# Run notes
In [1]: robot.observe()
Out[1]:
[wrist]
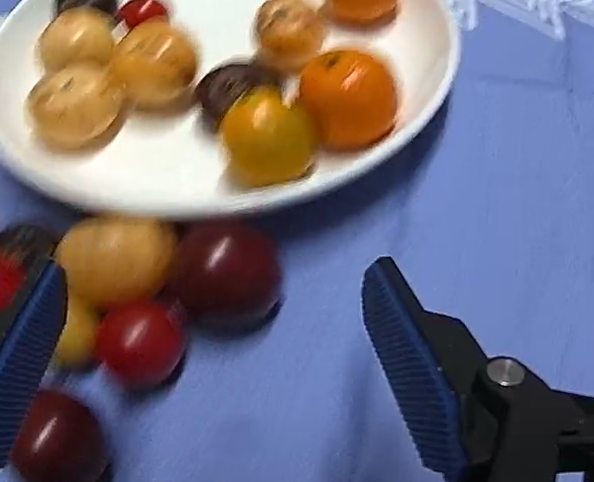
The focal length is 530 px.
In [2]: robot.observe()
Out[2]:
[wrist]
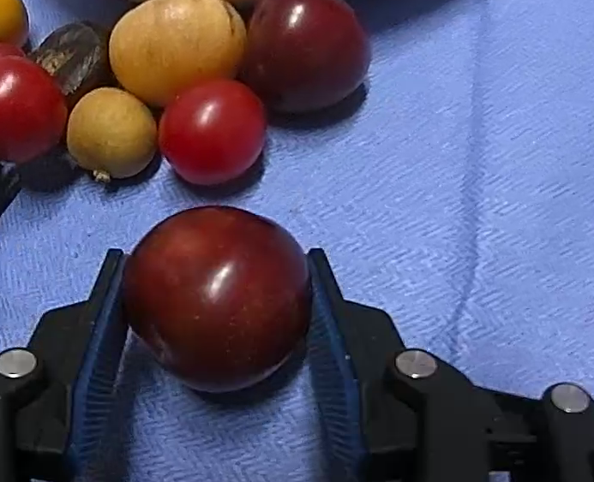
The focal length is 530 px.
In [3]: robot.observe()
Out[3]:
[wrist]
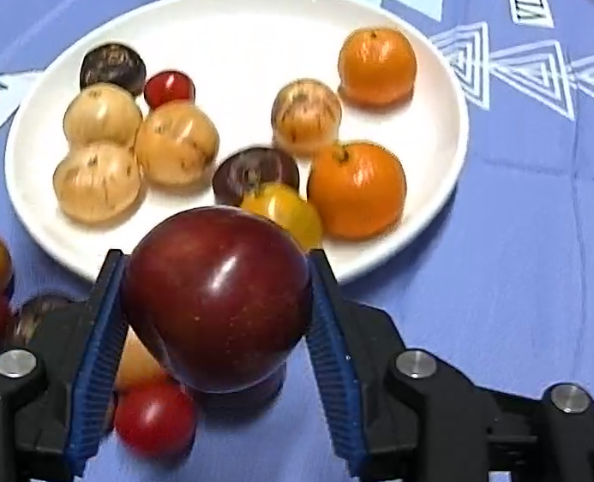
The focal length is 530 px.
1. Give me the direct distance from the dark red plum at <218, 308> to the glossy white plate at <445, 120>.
about 21.0 centimeters
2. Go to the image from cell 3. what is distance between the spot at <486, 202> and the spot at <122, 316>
about 21.4 centimeters
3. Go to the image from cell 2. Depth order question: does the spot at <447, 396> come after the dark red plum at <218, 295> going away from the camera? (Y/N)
N
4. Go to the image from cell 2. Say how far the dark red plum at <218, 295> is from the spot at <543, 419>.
about 6.4 centimeters
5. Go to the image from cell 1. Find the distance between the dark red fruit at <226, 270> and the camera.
about 17.4 centimeters
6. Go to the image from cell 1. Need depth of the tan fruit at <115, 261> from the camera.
about 17.1 centimeters
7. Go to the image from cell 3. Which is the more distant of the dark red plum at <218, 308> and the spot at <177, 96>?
the spot at <177, 96>
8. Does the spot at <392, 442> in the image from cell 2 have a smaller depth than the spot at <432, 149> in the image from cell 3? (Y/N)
Y
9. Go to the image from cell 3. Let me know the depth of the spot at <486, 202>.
about 26.9 centimeters
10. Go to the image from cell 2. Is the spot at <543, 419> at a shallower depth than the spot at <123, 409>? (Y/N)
Y
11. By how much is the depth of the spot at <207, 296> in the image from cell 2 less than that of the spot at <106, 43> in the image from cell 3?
21.3 centimeters
